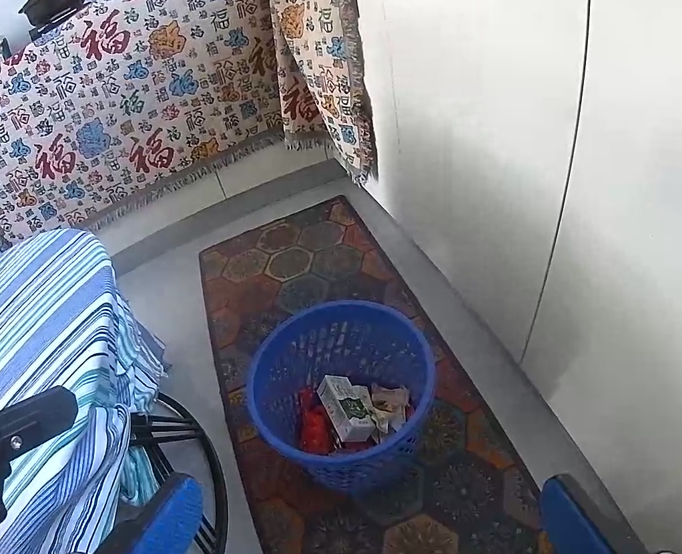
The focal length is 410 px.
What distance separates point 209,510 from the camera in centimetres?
63.6

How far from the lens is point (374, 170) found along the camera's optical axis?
0.952 meters

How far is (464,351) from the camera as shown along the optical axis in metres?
0.796

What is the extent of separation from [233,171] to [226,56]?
0.344 m

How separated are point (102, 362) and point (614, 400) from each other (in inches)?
23.63

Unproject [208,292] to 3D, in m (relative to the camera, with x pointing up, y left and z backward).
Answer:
(-0.033, 0.348, -1.046)

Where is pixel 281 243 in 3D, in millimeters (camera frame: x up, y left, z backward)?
(96, 165, -1135)

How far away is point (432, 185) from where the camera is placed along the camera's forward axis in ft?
2.371

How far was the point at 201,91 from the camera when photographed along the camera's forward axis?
948 mm

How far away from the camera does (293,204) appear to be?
1.256m

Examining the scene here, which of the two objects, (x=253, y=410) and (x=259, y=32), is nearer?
(x=253, y=410)

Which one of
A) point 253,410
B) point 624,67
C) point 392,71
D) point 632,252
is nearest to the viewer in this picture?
point 624,67

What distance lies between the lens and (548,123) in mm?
392

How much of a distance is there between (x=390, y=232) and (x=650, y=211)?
2.650 ft

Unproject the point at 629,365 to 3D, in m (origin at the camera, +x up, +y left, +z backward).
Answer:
(-0.090, -0.338, -0.388)

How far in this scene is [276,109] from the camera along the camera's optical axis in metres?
1.070

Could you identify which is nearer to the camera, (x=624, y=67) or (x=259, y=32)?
(x=624, y=67)

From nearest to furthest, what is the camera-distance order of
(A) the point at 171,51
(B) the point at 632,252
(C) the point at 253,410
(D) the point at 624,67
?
(D) the point at 624,67, (B) the point at 632,252, (C) the point at 253,410, (A) the point at 171,51

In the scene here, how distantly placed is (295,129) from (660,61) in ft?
3.023

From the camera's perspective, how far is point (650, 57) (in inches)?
9.15

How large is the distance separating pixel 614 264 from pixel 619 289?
28 mm

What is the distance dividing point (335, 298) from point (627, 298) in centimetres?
67.1

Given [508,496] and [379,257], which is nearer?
[508,496]
